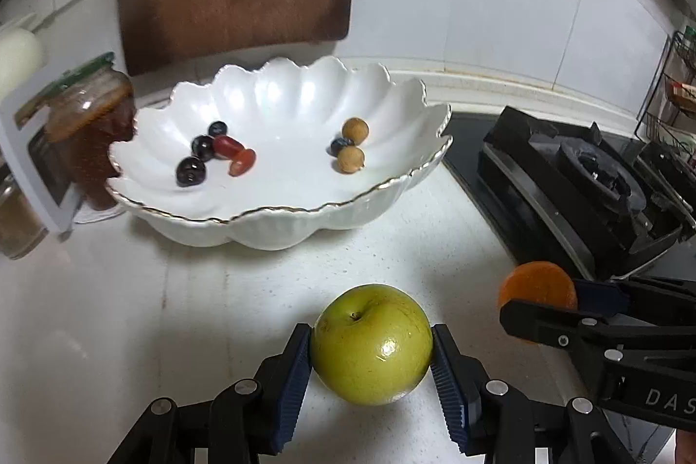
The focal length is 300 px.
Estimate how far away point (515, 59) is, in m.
0.37
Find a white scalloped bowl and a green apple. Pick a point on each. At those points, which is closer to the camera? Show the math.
White scalloped bowl: pixel (286, 111), depth ~ 30.7 cm
Green apple: pixel (372, 342), depth ~ 9.6 cm
Depths: 9.6 < 30.7
Answer: green apple
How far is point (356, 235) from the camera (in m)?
0.22
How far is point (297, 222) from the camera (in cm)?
13.8
